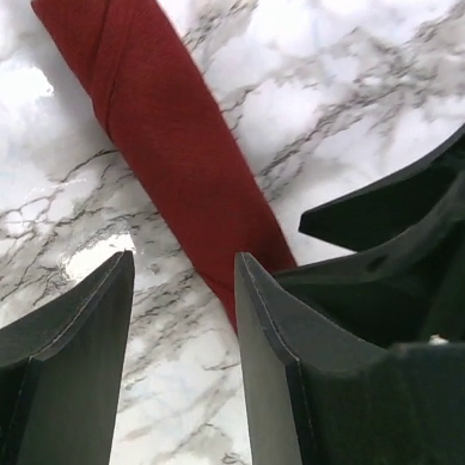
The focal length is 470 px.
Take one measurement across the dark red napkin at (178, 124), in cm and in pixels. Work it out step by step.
Actual size: about 5.1 cm
Opposite edges: (123, 155), (216, 104)
Apparent size = sqrt((216 - 123)^2 + (155 - 104)^2) = 106 px
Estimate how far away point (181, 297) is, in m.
0.277
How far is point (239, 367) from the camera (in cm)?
30.7
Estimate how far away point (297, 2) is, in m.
0.287
